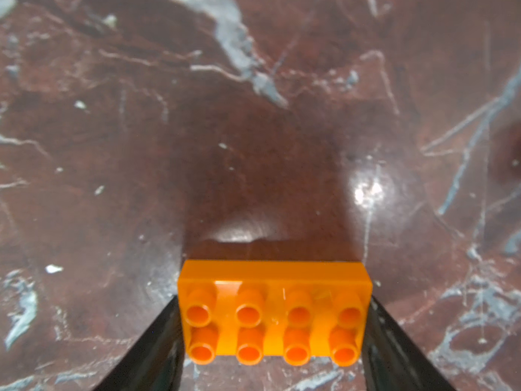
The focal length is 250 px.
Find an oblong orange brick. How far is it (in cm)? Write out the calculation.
Pixel: (274, 314)
Edge pixels: (180, 312), (367, 314)
Span in pixels = √((367 - 180)² + (314 - 312)²) = 187 px
Physical span ≈ 6.2 cm
Distance = focal length · physical span / span in pixels = 250 · 6.2 / 187 = 8.3 cm
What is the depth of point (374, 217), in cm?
8.6
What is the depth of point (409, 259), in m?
0.091
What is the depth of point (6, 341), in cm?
10.3
